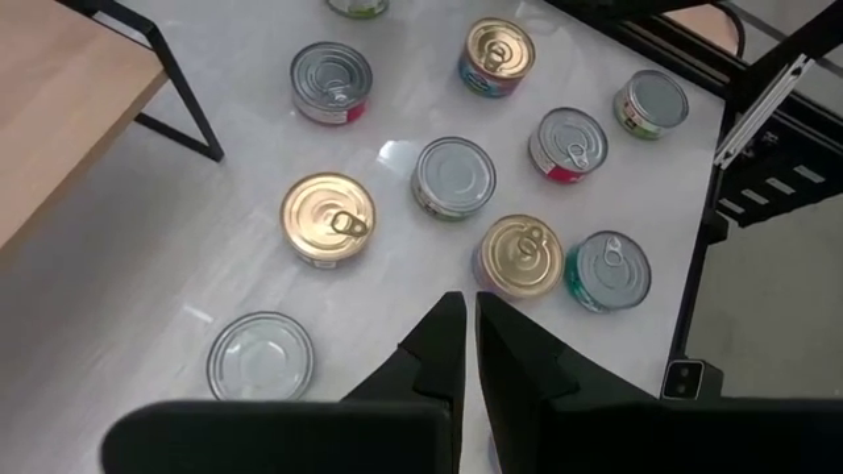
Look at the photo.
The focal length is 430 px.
What's the sideways correction so the jaws line up with the gold-lidded can at pixel (329, 204), in centimeters? Round it. Reply in plain English. 10 cm to the left to line up with the gold-lidded can at pixel (329, 204).
Which of the silver-lidded can at pixel (455, 178) and the silver-lidded tin at pixel (569, 142) is closer to the fingertips of the robot arm? Reply in plain English. The silver-lidded can is closer.
How much more forward travel do the fingers need to be level with the gold-lidded can at pixel (329, 204), in centimeters? Round it. Reply in plain English. It's 29 cm.
